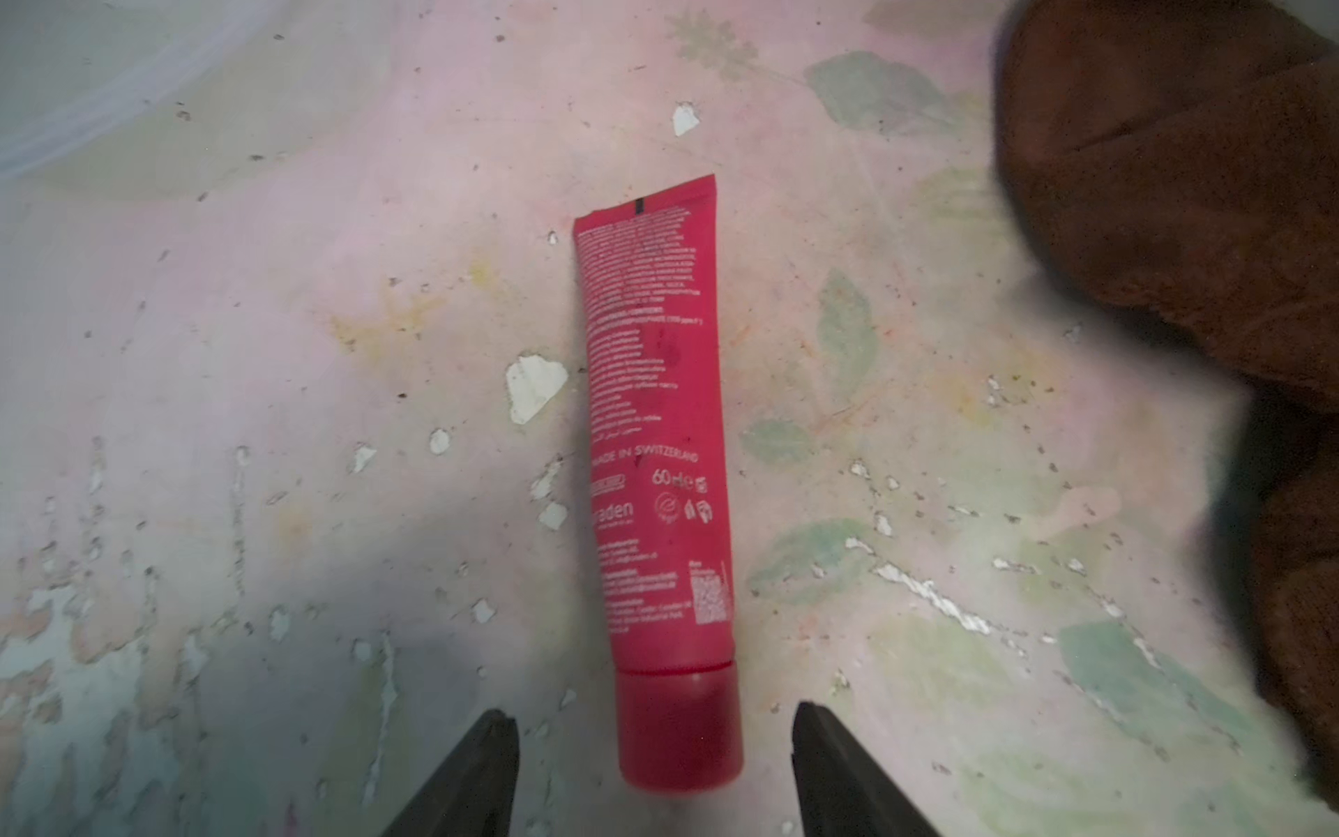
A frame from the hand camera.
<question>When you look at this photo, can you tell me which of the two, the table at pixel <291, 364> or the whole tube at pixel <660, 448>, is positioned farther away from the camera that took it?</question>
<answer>table</answer>
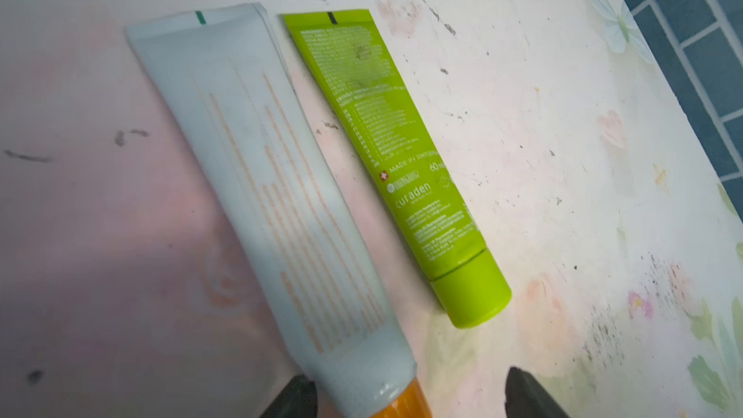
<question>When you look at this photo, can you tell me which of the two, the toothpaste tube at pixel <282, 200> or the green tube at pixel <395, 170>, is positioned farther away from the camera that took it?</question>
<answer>green tube</answer>
